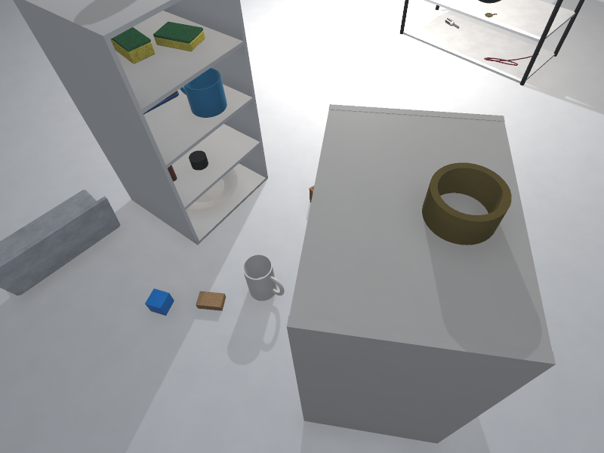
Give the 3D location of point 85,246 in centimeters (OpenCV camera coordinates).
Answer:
(-60.9, 5.6, 112.2)

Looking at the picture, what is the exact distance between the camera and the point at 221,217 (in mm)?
1178

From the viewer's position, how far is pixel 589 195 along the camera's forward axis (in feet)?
3.88

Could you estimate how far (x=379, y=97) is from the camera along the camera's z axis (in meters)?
1.50

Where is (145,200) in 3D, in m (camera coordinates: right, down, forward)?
(-0.453, -0.075, 1.154)

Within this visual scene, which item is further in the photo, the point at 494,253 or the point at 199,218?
the point at 199,218

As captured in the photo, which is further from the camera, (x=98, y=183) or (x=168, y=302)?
(x=98, y=183)

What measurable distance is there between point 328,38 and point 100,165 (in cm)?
109.8

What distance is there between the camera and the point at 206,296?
101.3cm

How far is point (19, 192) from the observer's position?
128.4 cm

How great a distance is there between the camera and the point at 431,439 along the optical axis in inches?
31.33

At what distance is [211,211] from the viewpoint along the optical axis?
119.3 cm

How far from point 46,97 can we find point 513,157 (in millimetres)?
1753

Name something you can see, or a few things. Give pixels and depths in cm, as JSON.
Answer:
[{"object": "cap", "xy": [198, 160], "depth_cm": 106.7}, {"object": "sponge", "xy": [133, 45], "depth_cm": 84.6}, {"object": "box", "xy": [211, 300], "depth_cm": 100.5}]

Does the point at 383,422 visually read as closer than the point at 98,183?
Yes

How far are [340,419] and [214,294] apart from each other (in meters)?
0.43

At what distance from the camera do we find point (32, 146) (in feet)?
4.65

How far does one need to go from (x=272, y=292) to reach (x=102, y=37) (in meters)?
0.65
